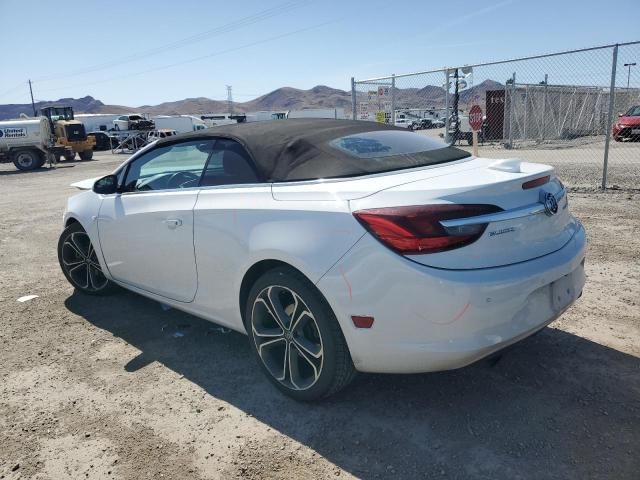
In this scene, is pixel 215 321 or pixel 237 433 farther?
pixel 215 321

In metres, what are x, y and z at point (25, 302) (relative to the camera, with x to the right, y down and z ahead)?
(-2.80, 0.59, 4.77)

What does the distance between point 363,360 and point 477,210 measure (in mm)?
915

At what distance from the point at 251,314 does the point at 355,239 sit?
3.01ft

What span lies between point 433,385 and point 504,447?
24.4 inches

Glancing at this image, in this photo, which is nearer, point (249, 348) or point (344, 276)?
point (344, 276)

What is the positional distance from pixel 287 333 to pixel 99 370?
1.46 metres

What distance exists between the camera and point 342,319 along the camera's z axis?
8.11 feet

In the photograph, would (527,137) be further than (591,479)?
Yes

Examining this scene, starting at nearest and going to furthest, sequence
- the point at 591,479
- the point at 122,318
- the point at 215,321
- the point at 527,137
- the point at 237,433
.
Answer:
the point at 591,479
the point at 237,433
the point at 215,321
the point at 122,318
the point at 527,137

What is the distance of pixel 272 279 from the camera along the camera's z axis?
275 cm

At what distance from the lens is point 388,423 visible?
8.63 ft

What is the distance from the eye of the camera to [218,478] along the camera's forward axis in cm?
232

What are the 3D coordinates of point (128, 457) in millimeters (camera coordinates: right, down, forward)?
(-954, 1083, 2504)

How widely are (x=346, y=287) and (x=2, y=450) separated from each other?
198 cm

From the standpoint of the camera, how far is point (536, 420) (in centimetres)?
257

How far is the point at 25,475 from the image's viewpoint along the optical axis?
7.91 feet

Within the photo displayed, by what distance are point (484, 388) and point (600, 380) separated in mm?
671

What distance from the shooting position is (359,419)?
267cm

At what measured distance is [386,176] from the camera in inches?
106

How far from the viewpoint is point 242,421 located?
2736mm

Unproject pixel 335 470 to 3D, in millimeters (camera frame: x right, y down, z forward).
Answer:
(72, 1068, 2330)

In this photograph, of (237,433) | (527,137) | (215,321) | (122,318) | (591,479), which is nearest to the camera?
(591,479)
